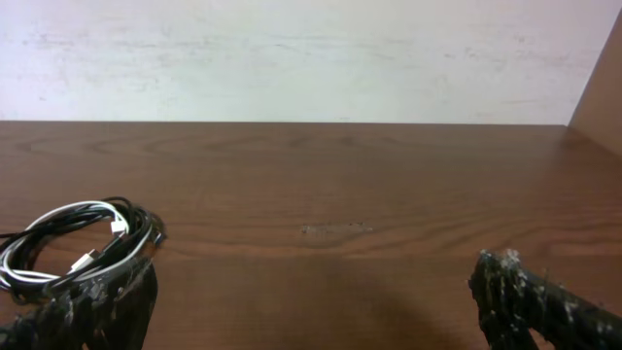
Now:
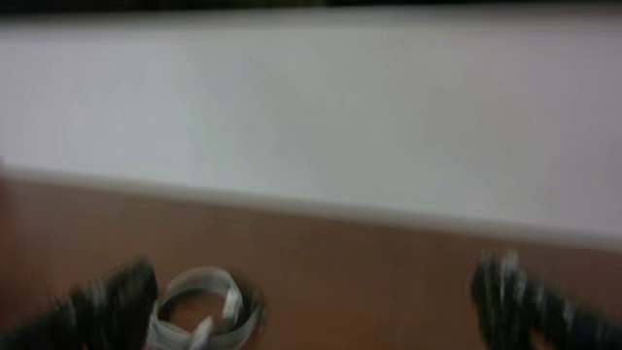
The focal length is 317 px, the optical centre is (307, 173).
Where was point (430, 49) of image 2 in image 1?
out of view
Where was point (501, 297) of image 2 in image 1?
on the gripper
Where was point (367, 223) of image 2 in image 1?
[278, 128]
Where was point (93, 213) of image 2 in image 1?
out of view
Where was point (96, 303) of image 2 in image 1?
on the gripper
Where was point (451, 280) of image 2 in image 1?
[361, 169]
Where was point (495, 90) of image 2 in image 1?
out of view
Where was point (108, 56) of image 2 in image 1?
out of view
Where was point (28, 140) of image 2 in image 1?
out of view
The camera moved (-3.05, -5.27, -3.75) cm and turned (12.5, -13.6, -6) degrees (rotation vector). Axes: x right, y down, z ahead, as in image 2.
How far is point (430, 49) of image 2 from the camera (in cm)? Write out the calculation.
In image 1: out of view, so can't triangulate
Depth ≈ 53.9 cm
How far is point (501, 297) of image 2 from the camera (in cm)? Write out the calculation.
In image 1: it moves with the camera, so can't triangulate
Depth ≈ 8.0 cm
